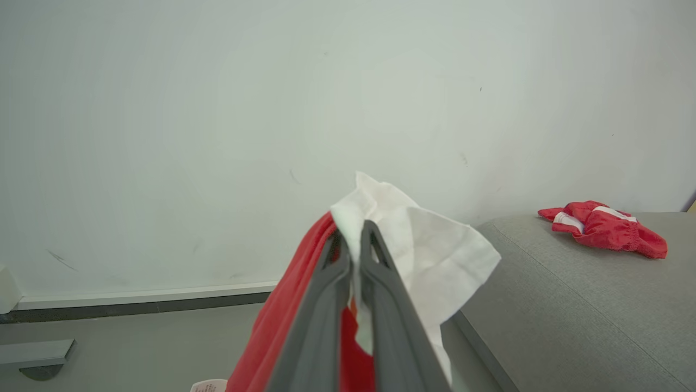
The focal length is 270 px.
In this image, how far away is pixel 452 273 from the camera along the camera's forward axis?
0.128 meters

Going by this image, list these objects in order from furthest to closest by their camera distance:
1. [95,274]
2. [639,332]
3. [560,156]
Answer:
1. [560,156]
2. [95,274]
3. [639,332]

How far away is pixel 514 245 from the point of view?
557mm

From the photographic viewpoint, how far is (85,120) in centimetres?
42.0

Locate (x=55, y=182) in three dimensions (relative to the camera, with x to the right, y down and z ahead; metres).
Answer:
(-0.526, -0.045, 0.449)

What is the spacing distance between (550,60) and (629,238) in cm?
42.9

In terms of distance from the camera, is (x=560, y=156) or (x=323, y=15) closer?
(x=323, y=15)

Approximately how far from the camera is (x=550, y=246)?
0.528 metres

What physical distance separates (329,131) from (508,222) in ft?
1.520

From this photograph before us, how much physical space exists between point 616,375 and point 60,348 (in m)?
0.927

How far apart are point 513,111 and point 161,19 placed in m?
0.743

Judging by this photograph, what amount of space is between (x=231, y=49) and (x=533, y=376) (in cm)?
79.0

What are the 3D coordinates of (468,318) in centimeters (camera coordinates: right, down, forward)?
(28.9, 26.6, 63.2)

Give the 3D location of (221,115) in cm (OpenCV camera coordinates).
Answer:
(-23.1, -16.7, 47.7)

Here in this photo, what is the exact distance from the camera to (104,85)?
406 mm

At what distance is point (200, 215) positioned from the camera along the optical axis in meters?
0.557

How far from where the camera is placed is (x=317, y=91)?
50.3 centimetres

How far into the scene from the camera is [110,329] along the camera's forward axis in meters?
0.580

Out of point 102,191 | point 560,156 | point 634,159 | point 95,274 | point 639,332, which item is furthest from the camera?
point 634,159

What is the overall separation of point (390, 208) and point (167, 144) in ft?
1.678

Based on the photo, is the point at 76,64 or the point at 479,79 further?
the point at 479,79

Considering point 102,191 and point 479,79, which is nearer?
point 102,191

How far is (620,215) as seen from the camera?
1.656 ft
